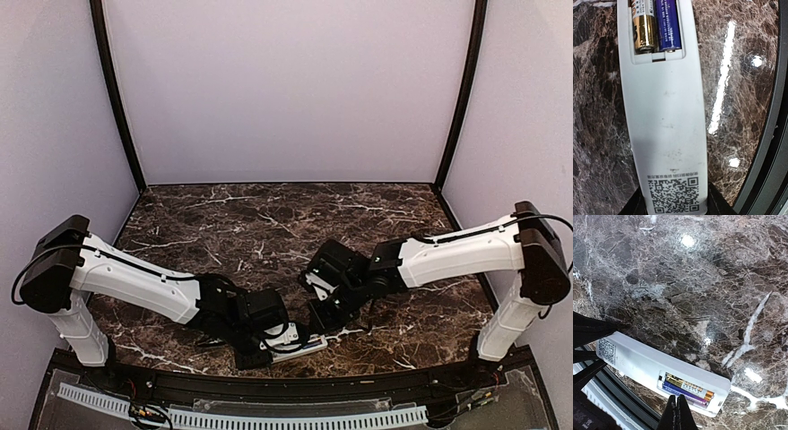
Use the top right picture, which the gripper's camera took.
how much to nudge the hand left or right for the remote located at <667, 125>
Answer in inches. left 0.2
